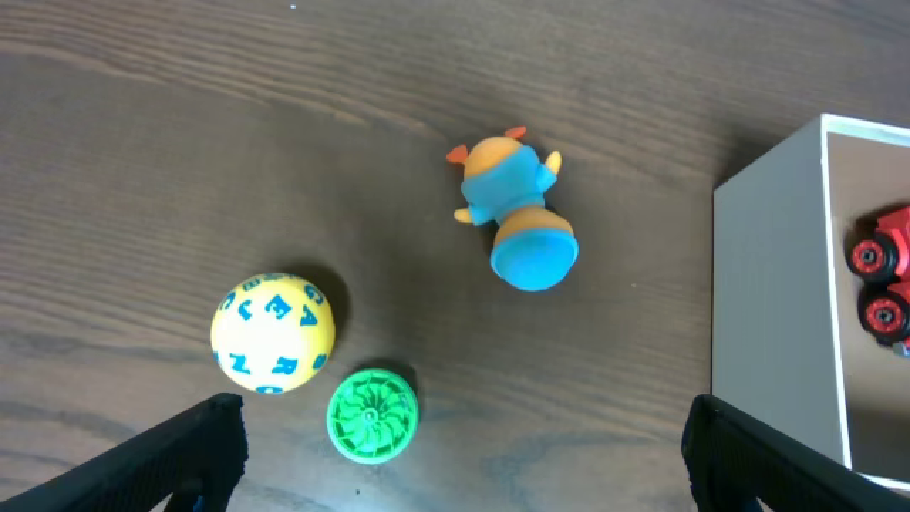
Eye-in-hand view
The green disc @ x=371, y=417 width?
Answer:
about 50 millimeters
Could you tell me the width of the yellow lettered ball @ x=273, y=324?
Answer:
about 62 millimeters
